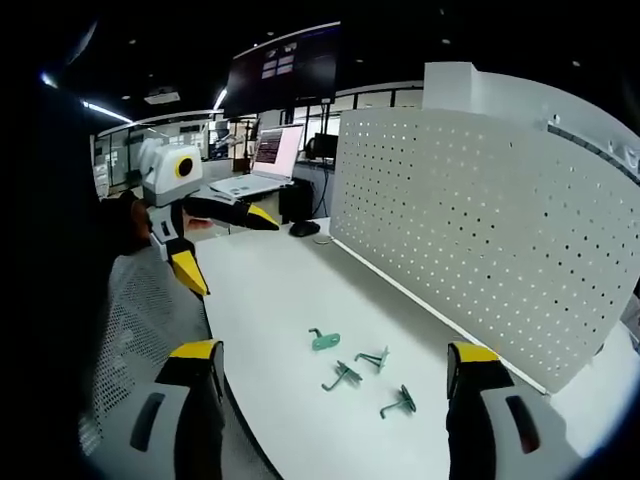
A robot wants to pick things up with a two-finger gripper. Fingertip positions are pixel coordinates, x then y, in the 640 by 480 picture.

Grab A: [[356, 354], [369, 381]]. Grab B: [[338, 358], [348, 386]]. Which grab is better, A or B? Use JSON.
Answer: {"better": "B", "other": "misses"}

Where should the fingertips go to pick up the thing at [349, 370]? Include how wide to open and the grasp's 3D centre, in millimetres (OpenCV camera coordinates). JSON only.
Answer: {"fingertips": [[338, 355], [349, 390]], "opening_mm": 60, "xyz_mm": [17, 173, 251]}

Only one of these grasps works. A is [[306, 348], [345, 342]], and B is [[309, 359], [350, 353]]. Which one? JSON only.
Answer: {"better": "A", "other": "misses"}

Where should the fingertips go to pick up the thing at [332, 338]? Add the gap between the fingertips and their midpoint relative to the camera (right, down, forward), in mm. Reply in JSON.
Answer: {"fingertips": [[320, 335], [333, 354]], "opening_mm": 41, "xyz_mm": [-8, 149, 292]}

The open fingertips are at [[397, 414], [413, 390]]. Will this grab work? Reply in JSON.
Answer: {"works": true}

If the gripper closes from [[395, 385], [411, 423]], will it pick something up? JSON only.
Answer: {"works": false, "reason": "slips"}

